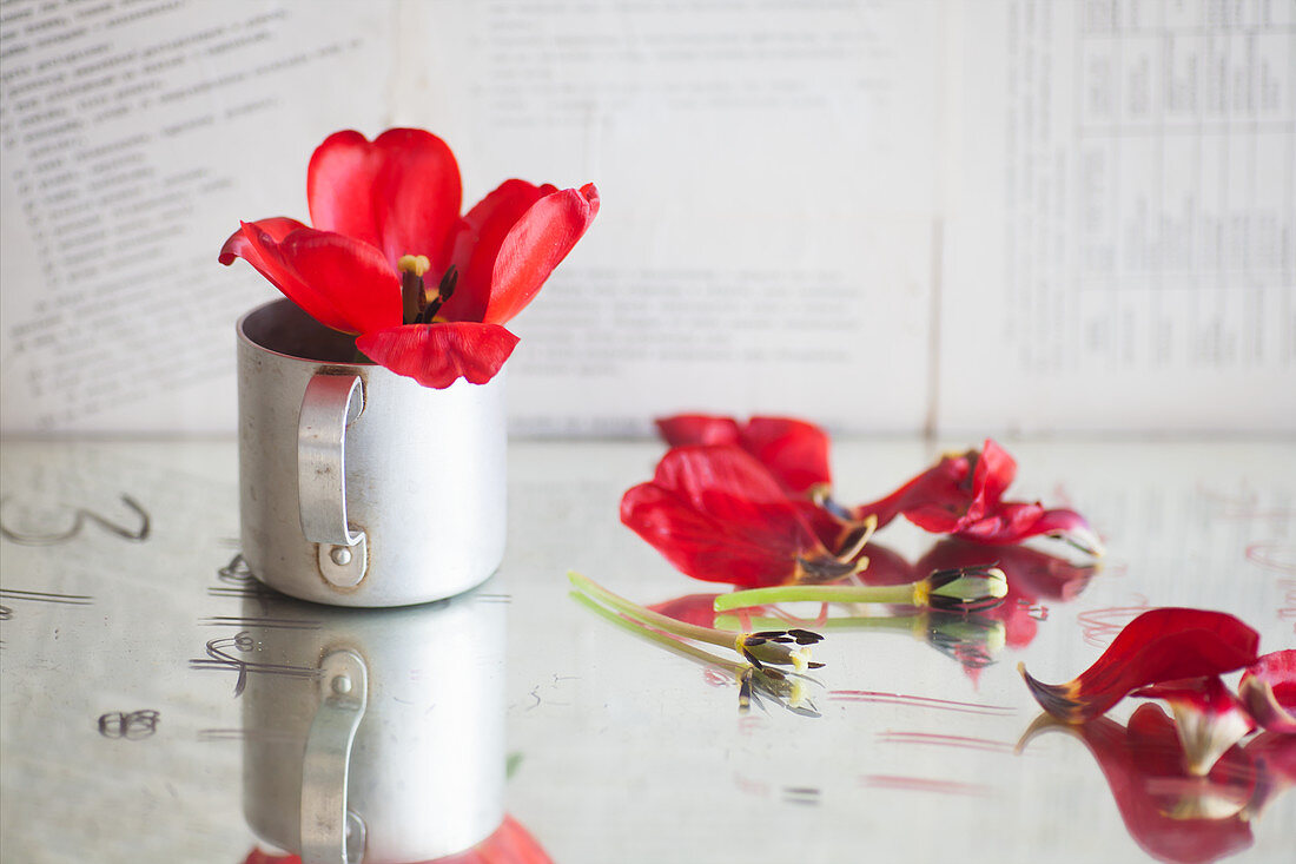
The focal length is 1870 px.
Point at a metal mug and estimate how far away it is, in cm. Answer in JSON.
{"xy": [362, 472], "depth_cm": 50.3}
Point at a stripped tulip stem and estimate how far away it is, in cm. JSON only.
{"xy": [918, 593], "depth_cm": 53.9}
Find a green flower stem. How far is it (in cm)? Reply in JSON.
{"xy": [817, 595], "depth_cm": 53.6}
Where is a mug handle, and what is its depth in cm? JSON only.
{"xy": [328, 477], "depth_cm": 48.6}
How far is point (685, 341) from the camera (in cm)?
66.8
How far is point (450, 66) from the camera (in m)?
0.64
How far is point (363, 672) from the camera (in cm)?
49.7
